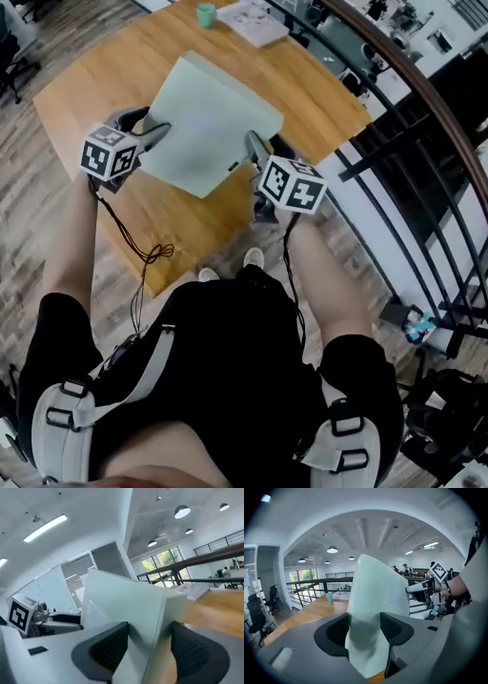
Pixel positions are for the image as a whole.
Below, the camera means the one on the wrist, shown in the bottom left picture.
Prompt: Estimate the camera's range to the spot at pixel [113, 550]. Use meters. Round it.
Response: About 4.59 m.

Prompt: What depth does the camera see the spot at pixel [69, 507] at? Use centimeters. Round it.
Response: Roughly 221 cm.

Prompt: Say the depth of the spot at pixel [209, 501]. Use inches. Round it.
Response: Somewhere near 104 in.

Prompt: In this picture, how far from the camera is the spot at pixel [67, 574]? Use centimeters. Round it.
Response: Roughly 296 cm from the viewpoint.

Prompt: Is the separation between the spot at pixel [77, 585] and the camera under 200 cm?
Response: no

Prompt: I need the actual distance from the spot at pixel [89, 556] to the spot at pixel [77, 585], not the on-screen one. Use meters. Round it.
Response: Straight line: 0.95 m.

